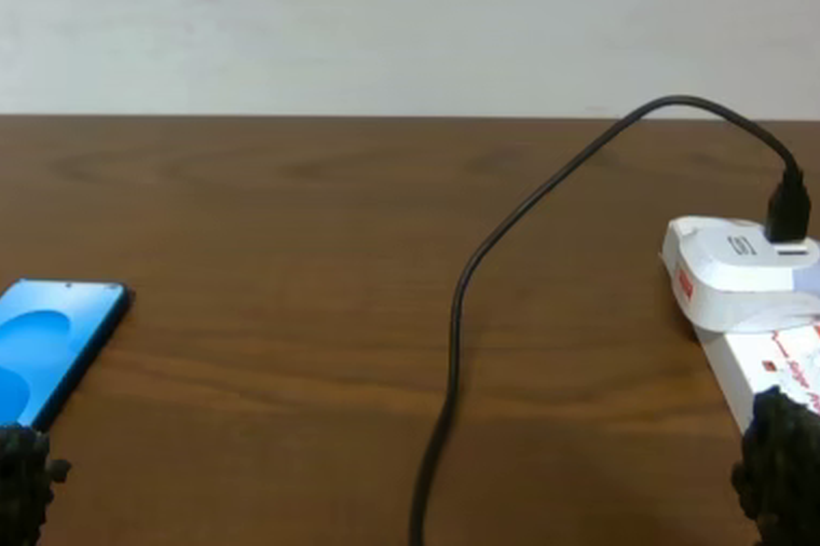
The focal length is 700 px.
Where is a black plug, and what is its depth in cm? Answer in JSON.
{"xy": [788, 208], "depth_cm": 32.5}
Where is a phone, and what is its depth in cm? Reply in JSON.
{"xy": [11, 370], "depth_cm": 34.6}
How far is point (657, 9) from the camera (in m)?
0.558
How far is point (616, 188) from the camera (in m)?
0.495
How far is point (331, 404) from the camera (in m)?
0.330
